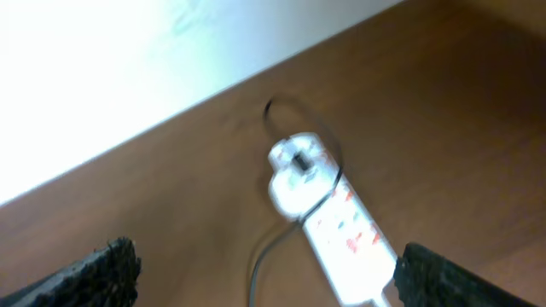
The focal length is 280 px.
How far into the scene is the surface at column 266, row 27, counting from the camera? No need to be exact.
46 cm.
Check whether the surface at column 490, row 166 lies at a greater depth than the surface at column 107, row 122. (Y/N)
N.
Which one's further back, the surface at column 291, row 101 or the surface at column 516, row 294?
The surface at column 291, row 101.
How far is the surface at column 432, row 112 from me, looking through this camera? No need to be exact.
37 cm.
